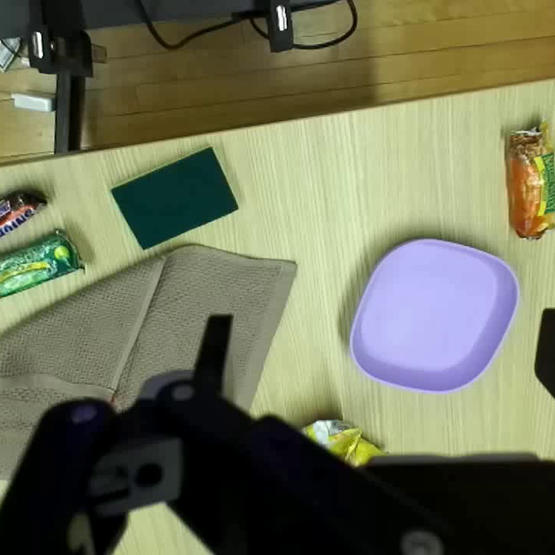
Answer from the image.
Prompt: To push the green sponge aside, should the gripper travel along the left or right part of the frame?
Response: left

Prompt: Suppose the left side of the image were blacked out. Would the green sponge be hidden?
Response: yes

Prompt: Starting from the centre of the picture, which direction leads away from the brown cloth at 116,336, right or left?
Response: right

